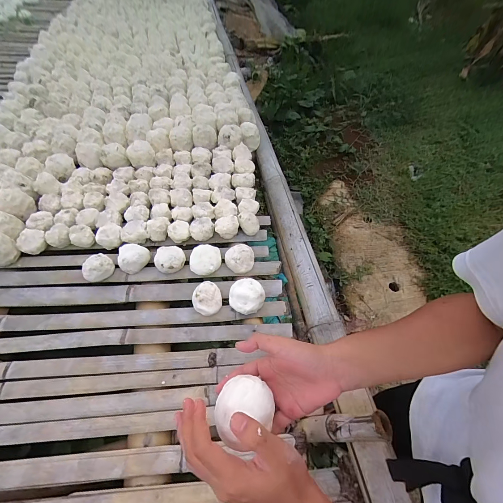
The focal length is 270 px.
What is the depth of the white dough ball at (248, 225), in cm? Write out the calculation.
Edges: (248, 212), (248, 235)
Real size ≈ 7.2 cm
Size in the image = 235 - 212 = 23 px
Distance = focal length · real size / size in the image = 270 · 7.2 / 23 = 84.5 cm
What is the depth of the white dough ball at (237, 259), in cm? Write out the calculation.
Edges: (239, 243), (239, 275)
Real size ≈ 8.8 cm
Size in the image = 275 - 243 = 32 px
Distance = focal length · real size / size in the image = 270 · 8.8 / 32 = 74.2 cm
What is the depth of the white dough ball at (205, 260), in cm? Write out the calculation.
Edges: (189, 260), (221, 260)
Real size ≈ 9.2 cm
Size in the image = 221 - 189 = 32 px
Distance = focal length · real size / size in the image = 270 · 9.2 / 32 = 77.6 cm
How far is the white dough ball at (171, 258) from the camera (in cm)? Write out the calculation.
Edges: (153, 260), (186, 260)
Real size ≈ 9.0 cm
Size in the image = 186 - 153 = 33 px
Distance = focal length · real size / size in the image = 270 · 9.0 / 33 = 73.6 cm
